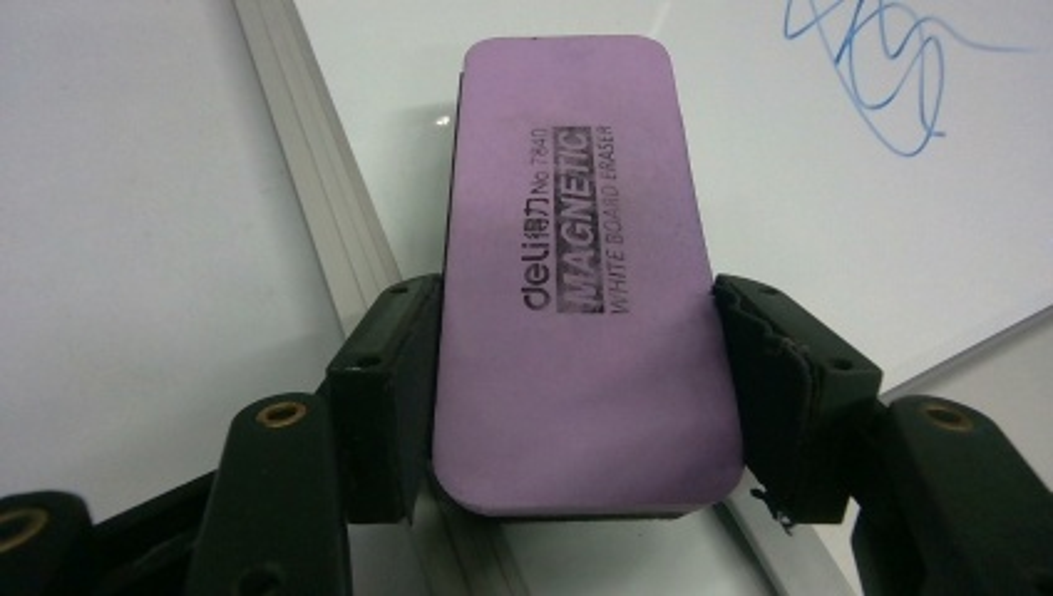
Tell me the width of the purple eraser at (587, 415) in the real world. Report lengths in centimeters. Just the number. 4.6
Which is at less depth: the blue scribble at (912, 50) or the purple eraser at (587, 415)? purple eraser
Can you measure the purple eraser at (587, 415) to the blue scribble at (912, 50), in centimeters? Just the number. 23.9
